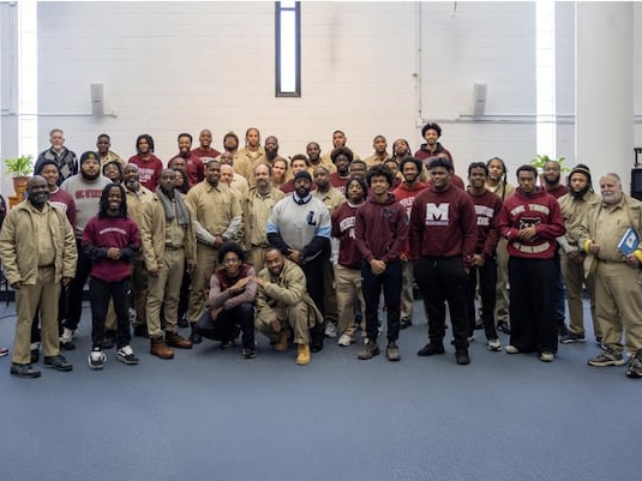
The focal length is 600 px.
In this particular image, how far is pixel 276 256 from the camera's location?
4.82m

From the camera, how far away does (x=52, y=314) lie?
444 cm

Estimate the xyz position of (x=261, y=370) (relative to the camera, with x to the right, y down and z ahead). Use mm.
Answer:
(-440, 949, 4421)

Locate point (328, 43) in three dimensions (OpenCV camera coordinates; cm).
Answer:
(12, -338, 1040)

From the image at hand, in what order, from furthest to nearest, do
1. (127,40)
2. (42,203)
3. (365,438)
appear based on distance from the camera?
(127,40), (42,203), (365,438)

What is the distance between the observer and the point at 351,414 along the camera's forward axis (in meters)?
3.52

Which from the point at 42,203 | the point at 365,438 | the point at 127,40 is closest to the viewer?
the point at 365,438

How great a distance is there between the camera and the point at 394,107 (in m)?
10.4

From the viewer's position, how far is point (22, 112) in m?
10.4

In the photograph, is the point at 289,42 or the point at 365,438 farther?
the point at 289,42

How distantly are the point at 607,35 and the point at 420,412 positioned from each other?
22.7 feet

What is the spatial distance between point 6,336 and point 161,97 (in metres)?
6.07

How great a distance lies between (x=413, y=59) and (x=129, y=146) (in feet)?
16.9

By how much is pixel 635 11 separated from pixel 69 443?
11900 mm

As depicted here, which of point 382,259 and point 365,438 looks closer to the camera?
point 365,438

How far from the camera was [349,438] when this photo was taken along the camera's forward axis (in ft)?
10.4

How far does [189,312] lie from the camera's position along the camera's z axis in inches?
216

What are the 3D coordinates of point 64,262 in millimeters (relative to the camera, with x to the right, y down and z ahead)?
(-1908, 160, 4453)

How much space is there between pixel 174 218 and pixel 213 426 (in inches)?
87.2

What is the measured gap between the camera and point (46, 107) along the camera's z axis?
10.4 meters

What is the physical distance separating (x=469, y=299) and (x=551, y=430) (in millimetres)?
1814

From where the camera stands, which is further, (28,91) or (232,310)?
(28,91)

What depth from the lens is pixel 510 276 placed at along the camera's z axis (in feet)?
15.9
